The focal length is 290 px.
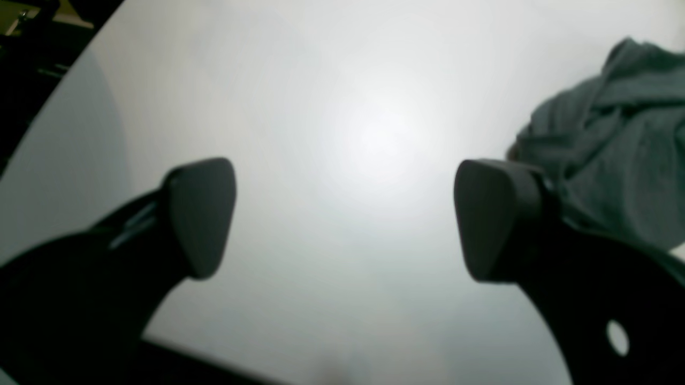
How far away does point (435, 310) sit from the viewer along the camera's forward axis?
0.21 meters

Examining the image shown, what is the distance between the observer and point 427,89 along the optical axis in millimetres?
284

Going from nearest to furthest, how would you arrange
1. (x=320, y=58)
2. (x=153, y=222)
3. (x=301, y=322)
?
(x=153, y=222) → (x=301, y=322) → (x=320, y=58)

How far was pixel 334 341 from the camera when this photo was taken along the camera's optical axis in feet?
0.66

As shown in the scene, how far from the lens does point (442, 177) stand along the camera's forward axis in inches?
9.85

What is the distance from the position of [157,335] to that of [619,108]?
0.42 m

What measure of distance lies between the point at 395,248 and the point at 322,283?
2.44 inches

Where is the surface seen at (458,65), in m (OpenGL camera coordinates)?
(0.113, 0.134, -0.297)

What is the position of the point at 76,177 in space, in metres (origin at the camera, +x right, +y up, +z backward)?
(-0.224, 0.015, -0.236)

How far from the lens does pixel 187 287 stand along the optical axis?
0.21 m

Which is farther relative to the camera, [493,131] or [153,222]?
[493,131]

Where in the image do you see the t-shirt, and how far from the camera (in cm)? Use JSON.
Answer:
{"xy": [615, 139], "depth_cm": 24.6}

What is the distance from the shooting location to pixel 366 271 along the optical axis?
220mm

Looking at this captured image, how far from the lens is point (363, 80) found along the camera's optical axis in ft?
0.94

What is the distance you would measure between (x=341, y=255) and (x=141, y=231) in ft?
0.56

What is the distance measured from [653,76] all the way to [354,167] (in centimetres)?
30.5

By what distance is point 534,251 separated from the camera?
0.219ft
